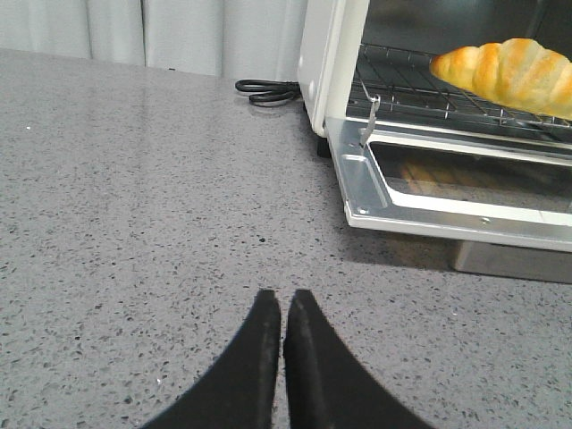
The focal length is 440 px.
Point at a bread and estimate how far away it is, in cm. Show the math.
Position in the image: (509, 76)
Endpoints: (497, 105), (513, 39)
Size in the image = √((513 - 497)² + (105 - 39)²) = 68 px
Real size ≈ 5.3 cm
Depth = focal length · real size / size in the image = 440 · 5.3 / 68 = 34.3 cm
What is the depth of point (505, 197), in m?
0.381
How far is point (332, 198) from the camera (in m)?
0.338
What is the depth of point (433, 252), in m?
0.288
